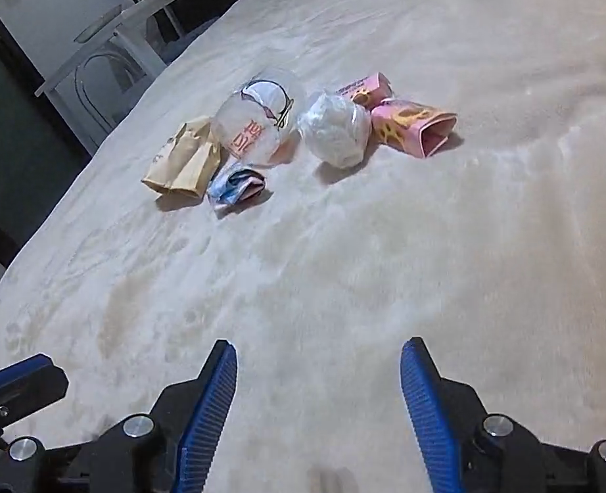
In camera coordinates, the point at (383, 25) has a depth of 43.8 centimetres.
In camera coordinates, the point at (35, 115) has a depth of 134.7 centimetres.
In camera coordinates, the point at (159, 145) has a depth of 53.8 centimetres.
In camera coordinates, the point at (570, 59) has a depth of 25.1 centimetres.
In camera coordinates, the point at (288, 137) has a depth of 37.4 centimetres.
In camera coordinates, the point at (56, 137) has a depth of 143.6 centimetres.
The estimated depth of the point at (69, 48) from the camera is 147.6 centimetres.
